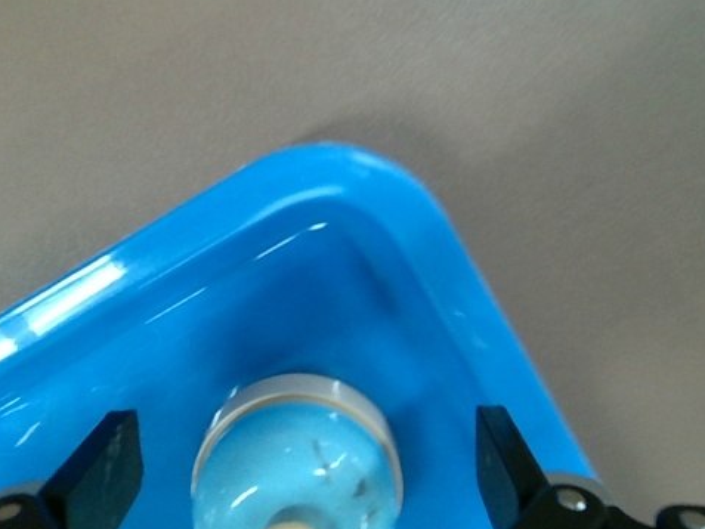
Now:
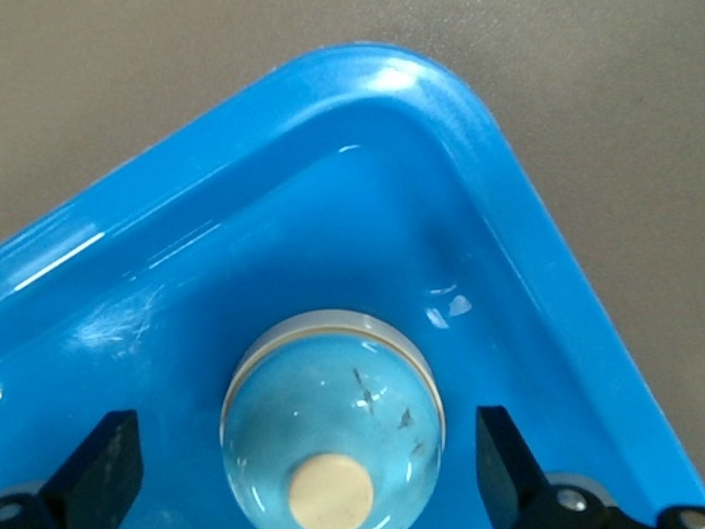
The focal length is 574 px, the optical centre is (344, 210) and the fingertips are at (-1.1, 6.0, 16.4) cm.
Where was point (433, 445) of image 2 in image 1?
[387, 509]
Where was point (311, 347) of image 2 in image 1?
[277, 415]
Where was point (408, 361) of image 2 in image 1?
[366, 425]
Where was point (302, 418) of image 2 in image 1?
[266, 484]
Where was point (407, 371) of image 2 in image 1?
[363, 437]
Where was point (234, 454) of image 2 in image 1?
[203, 509]
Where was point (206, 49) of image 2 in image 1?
[184, 131]
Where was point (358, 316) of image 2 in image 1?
[321, 381]
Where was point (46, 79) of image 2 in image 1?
[35, 154]
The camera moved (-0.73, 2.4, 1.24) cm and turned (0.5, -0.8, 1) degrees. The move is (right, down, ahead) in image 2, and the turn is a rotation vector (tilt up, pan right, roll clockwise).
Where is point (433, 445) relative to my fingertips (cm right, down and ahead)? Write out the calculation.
Match in image 1: (387, 509)
Lens distortion: small
Without the rotation = (387, 509) rotated by (-0.5, 0.8, -1) degrees = (401, 515)
Disparity in y = 515 - 445 = 70 px
Pixels from centre = 515 - 210 = 305 px
Depth = (focal length * move down - pixels from centre * move ahead) / disparity = (574 * 2.4 - 305 * 1.24) / 70 = (1377.6 - 378.2) / 70 = 999.4 / 70 = 14.3 cm
Right of the camera = (x - centre x) * depth / focal length = (433 - 344) * 14.3 / 574 = 2.2 cm
Down from the camera = (y - centre y) * depth / focal length = (445 - 210) * 14.3 / 574 = 5.9 cm
From the fingertips = (right, down, depth) - fingertips = (2.2, 5.9, 14.3) - (-1.1, 6.0, 16.4) = (3.3, -0.1, -2.1) cm
Between the fingers? maybe
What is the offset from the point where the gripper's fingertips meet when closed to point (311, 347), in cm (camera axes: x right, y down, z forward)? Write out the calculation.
Match in image 1: (277, 415)
Lens distortion: small
Without the rotation = (277, 415) rotated by (-0.5, 0.8, -1) degrees = (289, 421)
Disparity in y = 421 - 347 = 74 px
Pixels from centre = 421 - 210 = 211 px
Depth = (focal length * move down - pixels from centre * move ahead) / disparity = (574 * 2.4 - 211 * 1.24) / 74 = (1377.6 - 261.64) / 74 = 1115.96 / 74 = 15.1 cm
Right of the camera = (x - centre x) * depth / focal length = (311 - 344) * 15.1 / 574 = -0.9 cm
Down from the camera = (y - centre y) * depth / focal length = (347 - 210) * 15.1 / 574 = 3.6 cm
From the fingertips = (right, down, depth) - fingertips = (-0.9, 3.6, 15.1) - (-1.1, 6.0, 16.4) = (0.2, -2.4, -1.3) cm
Between the fingers? no
